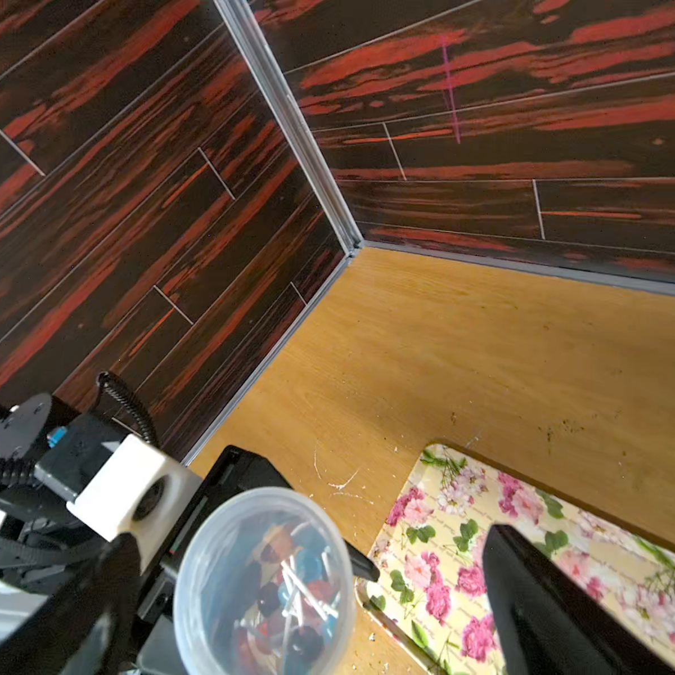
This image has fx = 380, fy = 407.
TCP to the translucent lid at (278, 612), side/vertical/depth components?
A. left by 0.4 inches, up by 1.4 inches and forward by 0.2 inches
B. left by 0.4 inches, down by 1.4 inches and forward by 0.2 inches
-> B
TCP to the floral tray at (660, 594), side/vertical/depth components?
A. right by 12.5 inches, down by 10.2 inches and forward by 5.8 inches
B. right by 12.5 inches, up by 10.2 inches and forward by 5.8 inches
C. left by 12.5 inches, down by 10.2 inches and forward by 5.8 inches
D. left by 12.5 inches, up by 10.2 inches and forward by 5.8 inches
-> A
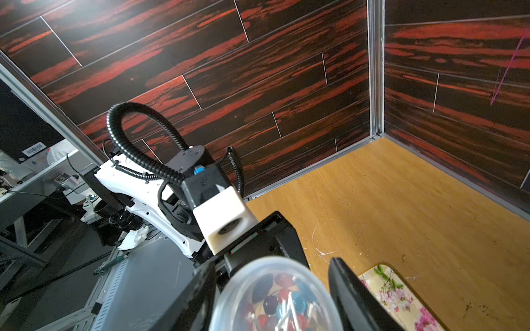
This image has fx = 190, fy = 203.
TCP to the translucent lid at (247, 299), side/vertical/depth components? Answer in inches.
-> Left by 0.4 inches, down by 0.3 inches and back by 0.4 inches.
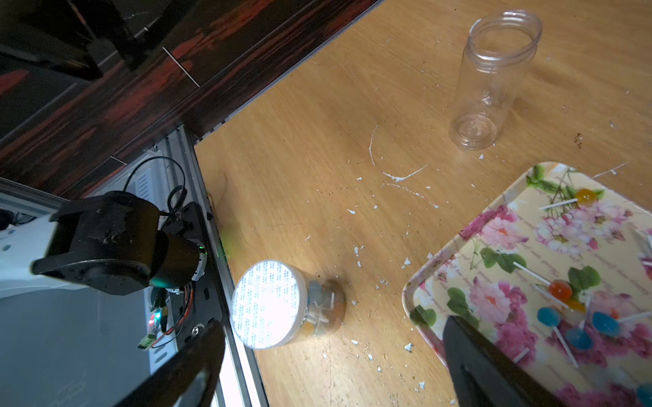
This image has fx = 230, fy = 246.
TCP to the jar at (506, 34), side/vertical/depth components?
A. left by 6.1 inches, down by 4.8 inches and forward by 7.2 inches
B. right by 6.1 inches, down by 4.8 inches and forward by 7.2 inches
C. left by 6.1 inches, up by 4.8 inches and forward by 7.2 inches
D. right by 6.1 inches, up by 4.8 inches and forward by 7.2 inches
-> D
